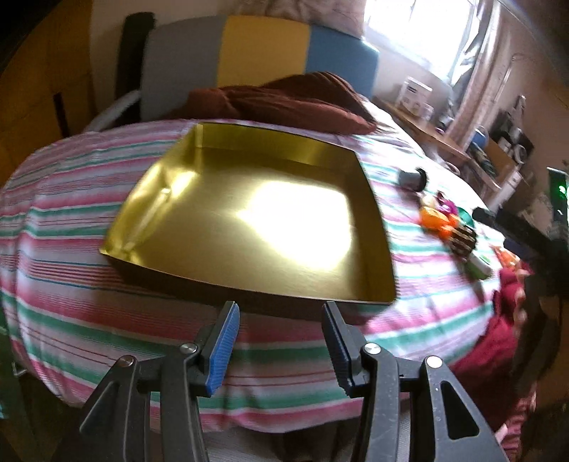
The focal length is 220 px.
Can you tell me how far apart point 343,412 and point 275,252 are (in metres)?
0.18

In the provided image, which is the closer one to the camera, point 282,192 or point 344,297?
point 344,297

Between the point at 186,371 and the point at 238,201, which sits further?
the point at 238,201

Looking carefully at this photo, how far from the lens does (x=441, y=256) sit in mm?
299

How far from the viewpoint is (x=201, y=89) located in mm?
386

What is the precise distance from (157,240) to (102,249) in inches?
3.09

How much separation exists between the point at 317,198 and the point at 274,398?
25.9cm

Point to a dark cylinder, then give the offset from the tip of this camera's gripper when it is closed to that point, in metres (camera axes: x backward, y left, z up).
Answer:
[413, 178], offset (-0.247, -0.278, 0.179)

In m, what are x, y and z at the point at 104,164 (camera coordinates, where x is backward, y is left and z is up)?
(-0.295, 0.337, 0.159)

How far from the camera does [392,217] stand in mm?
329

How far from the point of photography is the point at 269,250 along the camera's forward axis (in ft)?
0.80

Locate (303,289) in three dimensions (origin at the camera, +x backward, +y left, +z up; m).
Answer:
(-0.222, -0.025, -0.044)

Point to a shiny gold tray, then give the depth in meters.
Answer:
(185,178), 0.284 meters

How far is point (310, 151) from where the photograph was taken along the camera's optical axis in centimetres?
33.7

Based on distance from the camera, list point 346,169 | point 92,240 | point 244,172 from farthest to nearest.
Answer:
point 346,169, point 244,172, point 92,240

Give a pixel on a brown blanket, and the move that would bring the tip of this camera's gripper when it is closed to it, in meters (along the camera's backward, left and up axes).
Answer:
(285, 103), offset (-0.296, -0.013, 0.367)

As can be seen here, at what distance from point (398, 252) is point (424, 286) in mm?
63

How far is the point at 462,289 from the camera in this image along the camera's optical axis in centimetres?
26.3

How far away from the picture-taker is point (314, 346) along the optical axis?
18.5 centimetres

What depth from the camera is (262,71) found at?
2.343ft
